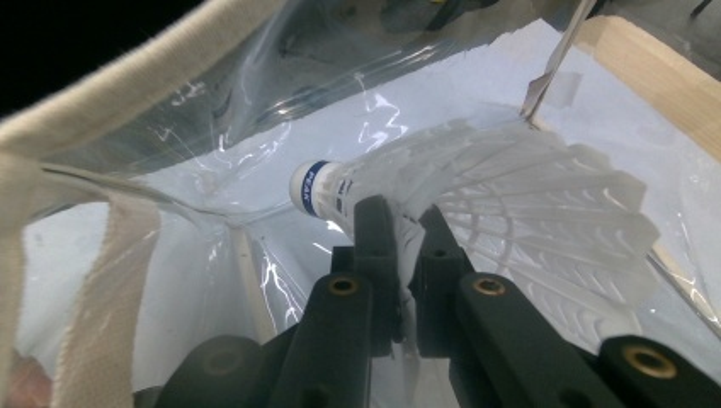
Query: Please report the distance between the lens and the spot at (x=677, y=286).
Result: 22.1 centimetres
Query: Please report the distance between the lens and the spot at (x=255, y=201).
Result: 26.9 centimetres
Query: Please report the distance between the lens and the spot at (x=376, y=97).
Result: 31.2 centimetres
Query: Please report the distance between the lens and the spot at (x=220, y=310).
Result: 23.1 centimetres
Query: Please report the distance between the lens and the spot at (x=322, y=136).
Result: 29.6 centimetres
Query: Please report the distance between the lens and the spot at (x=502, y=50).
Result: 32.9 centimetres
